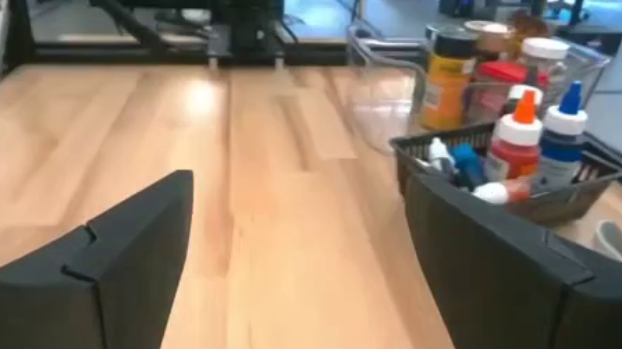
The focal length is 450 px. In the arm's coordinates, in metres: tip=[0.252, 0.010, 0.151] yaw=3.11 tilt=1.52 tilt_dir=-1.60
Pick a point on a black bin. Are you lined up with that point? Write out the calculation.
Black bin: at (522, 159)
Spot straight below the gripper: below the picture
Error right in the picture ≈ 0.183 m
Error up in the picture ≈ 0.199 m
Picture right, in the arm's axes = (cos(yaw), sin(yaw)) = (cos(3.11), sin(3.11)) = (-1.000, 0.032)
Picture up, in the arm's axes = (-sin(yaw), cos(yaw)) = (-0.032, -1.000)
Move = error right × picture right + error up × picture up = 0.183 × (-1.000, 0.032) + 0.199 × (-0.032, -1.000) = (-0.189, -0.193) m
New position = tip + move = (0.252, 0.010) + (-0.189, -0.193) = (0.063, -0.183) m
Distance to move = √((-0.189)² + (-0.193)²) = 0.270 m
Lined up (within 0.02 m)? 0.270 ≥ 0.02, so no
